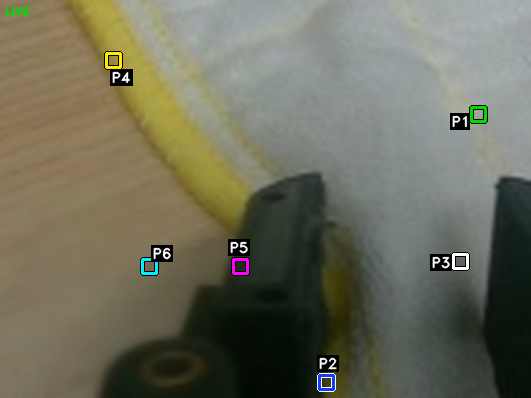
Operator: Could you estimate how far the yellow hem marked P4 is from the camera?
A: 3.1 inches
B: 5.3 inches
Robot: B
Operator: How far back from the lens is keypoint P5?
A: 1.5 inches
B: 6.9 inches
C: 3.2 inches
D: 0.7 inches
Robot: C
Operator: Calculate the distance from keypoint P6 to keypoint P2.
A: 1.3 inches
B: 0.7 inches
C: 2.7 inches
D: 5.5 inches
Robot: A
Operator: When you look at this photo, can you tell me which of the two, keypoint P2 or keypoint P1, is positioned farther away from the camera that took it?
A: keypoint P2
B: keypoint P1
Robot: B
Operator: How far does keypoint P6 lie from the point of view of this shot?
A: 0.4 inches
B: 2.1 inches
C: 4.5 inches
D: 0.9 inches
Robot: C
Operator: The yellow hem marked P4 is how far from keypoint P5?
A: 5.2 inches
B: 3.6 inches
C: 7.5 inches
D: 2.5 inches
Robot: D
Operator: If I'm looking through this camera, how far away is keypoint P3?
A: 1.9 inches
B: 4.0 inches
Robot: B
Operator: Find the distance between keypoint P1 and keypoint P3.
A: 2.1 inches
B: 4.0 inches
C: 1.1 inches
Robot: C
